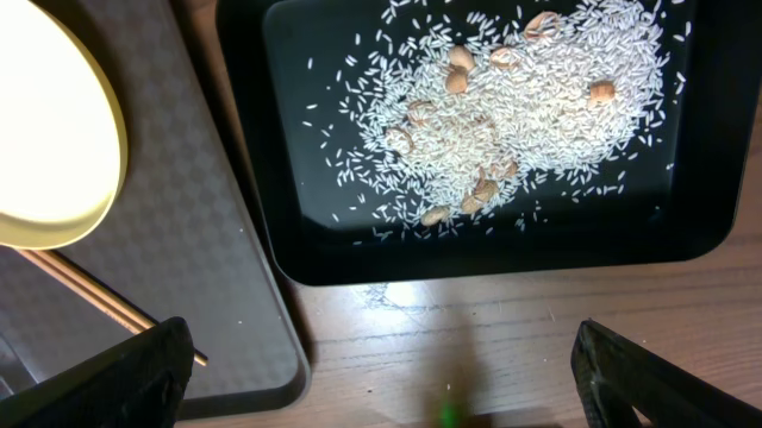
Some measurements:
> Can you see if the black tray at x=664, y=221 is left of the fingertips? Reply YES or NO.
NO
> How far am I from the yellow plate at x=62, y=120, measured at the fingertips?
Close to 30.5 cm.
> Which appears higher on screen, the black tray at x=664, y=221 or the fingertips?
In the picture, the black tray at x=664, y=221 appears higher than the fingertips.
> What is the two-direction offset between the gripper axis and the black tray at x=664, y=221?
It's 18.9 cm to the right and 3.9 cm down.
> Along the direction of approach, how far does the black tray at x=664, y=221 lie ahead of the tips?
Looks like 15.7 cm.
